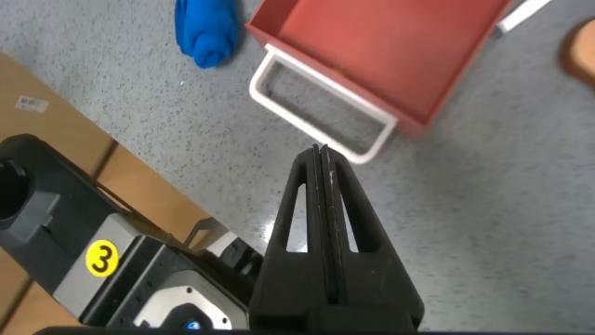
> How far apart, point to point, are the point at (587, 245) and the handle at (316, 105) (meters)?
0.288m
> How far into the scene is the point at (587, 245), counting from the camera (meters)?
0.274m
> How far back from the lens is the point at (139, 131) (meters)?
0.383m
> What distance separates the handle at (316, 105) from the camera (meters)?
0.337m
> The point at (553, 28) is less than 0.1m from camera, true? Answer yes or no.
no
> What is the distance between the camera and the point at (540, 132) (meters)?
0.288m
> Let me check the distance from the point at (553, 28) to the point at (30, 312). I need it in meters.
2.024m
